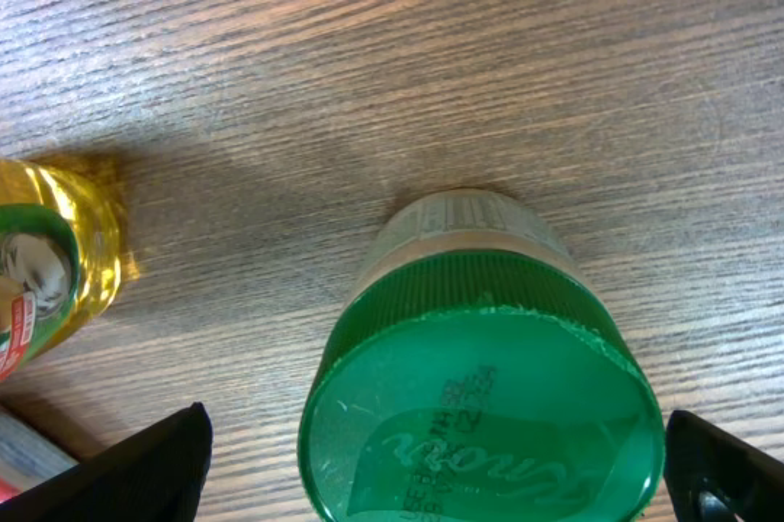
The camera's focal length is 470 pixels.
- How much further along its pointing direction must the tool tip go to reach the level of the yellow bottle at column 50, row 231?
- 5 centimetres
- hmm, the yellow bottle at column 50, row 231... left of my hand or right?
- left
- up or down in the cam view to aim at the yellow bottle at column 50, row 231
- up
